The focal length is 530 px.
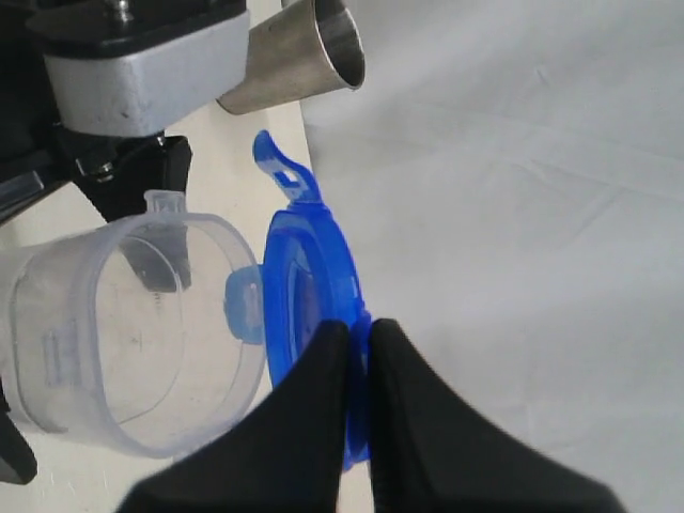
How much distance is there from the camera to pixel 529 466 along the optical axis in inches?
2.39

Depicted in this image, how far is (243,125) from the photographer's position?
52.9cm

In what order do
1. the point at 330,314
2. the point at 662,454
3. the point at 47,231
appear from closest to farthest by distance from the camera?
the point at 330,314, the point at 47,231, the point at 662,454

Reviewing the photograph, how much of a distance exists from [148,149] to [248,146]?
300mm

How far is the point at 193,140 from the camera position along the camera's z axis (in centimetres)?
46.2

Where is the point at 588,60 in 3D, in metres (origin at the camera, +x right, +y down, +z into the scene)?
(0.227, -0.159, 0.488)

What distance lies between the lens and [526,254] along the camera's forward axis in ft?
1.720

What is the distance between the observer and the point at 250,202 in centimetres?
51.8

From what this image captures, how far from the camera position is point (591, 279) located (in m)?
0.501

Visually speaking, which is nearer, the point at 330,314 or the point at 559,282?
the point at 330,314

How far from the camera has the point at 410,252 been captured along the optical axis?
1.890 ft

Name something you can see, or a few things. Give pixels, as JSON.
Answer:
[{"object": "slippery clear container", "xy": [118, 320]}, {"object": "blue lid", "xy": [305, 268]}]

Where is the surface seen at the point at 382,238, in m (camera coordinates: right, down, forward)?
(0.046, 0.006, 0.589)

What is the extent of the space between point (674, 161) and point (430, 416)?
487 mm

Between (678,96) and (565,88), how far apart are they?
0.091m

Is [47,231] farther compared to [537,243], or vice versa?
[537,243]

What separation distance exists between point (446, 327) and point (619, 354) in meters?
0.163

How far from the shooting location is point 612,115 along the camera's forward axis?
48.3 centimetres
